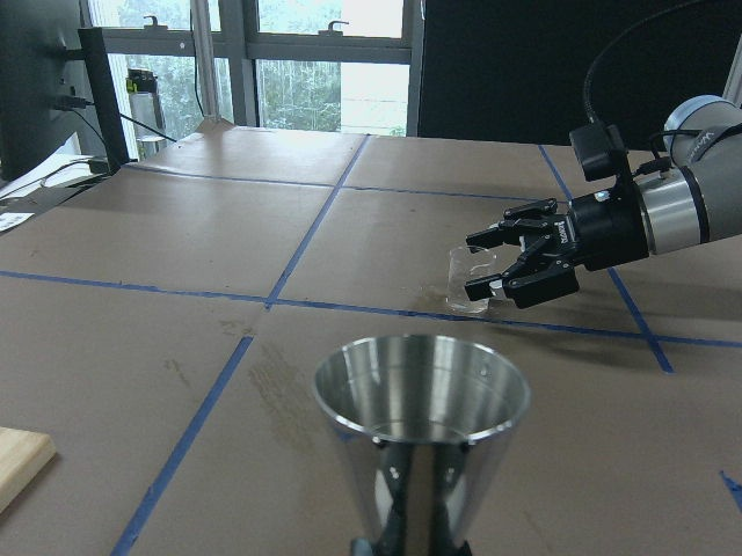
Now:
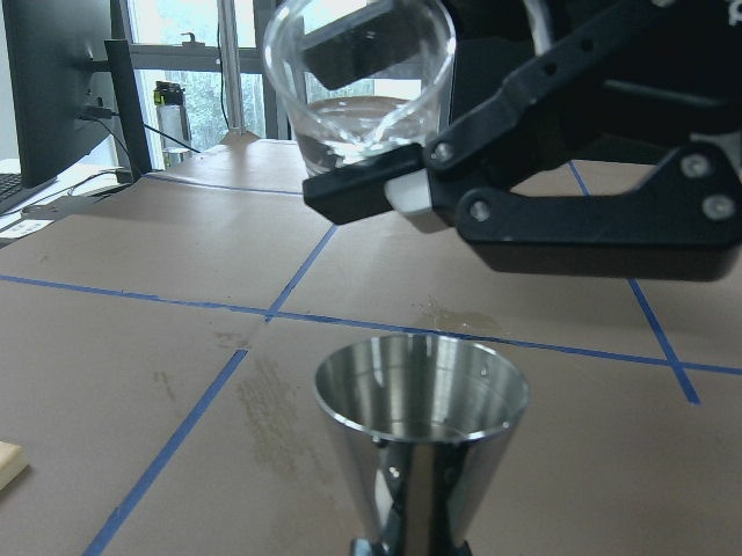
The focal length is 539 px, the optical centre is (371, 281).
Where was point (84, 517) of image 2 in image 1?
[119, 497]
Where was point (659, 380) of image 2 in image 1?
[636, 352]
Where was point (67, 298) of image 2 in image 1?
[66, 291]
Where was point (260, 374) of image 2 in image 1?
[268, 359]
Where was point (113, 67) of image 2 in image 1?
[87, 57]
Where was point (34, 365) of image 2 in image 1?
[44, 358]
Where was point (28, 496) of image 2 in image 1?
[61, 481]
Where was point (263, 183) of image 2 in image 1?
[245, 172]
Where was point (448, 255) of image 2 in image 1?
[433, 239]
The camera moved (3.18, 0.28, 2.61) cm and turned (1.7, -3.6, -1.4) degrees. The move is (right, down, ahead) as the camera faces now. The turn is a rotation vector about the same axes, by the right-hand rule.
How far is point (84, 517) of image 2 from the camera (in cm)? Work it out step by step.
Match in image 1: (119, 497)
Lens distortion: small
With the camera's turn undone = (119, 497) rotated by (-1.7, 3.6, 1.4) degrees = (151, 504)
Disparity in x = 151 - 84 = 67 px
Pixels from centre = 151 - 371 = -220 px
Depth = (focal length · move right - pixels from centre · move ahead) / disparity = (539 · 3.18 - (-220) · 2.61) / 67 = (1714.02 - (-574.2)) / 67 = 2288.22 / 67 = 34.2 cm
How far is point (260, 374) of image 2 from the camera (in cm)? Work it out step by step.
Match in image 1: (268, 359)
Lens distortion: small
With the camera's turn undone = (268, 359) rotated by (-1.7, 3.6, 1.4) degrees = (300, 372)
Disparity in x = 300 - 260 = 40 px
Pixels from centre = 300 - 371 = -71 px
Depth = (focal length · move right - pixels from centre · move ahead) / disparity = (539 · 3.18 - (-71) · 2.61) / 40 = (1714.02 - (-185.31)) / 40 = 1899.33 / 40 = 47.5 cm
